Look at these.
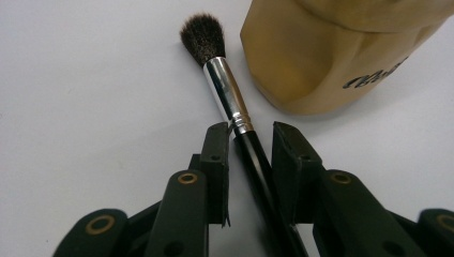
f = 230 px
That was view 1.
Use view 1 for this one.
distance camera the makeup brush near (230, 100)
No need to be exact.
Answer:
117 mm
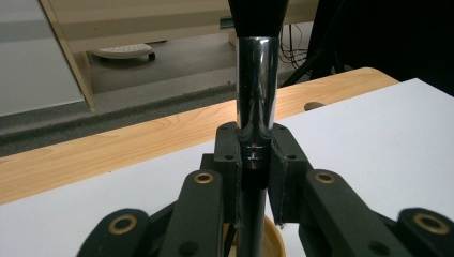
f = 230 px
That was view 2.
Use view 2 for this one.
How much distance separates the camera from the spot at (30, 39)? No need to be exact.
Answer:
958 mm
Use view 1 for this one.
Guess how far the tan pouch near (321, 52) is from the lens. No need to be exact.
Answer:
84 mm
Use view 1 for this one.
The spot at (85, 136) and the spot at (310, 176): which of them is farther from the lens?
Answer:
the spot at (85, 136)
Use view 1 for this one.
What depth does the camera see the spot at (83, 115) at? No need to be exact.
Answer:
124 mm
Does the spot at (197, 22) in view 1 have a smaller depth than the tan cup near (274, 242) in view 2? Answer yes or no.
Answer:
yes
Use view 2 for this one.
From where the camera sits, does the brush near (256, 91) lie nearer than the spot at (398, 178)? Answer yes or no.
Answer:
yes
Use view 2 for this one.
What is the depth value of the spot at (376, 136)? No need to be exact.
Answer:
345 mm
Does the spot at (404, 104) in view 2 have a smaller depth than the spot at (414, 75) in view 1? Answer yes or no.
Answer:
no
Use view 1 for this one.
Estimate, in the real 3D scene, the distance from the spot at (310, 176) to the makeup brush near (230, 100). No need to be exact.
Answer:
59 mm
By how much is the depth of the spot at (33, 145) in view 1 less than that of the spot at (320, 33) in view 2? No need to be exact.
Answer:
1212 mm
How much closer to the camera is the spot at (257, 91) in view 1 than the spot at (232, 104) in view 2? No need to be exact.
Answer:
282 mm
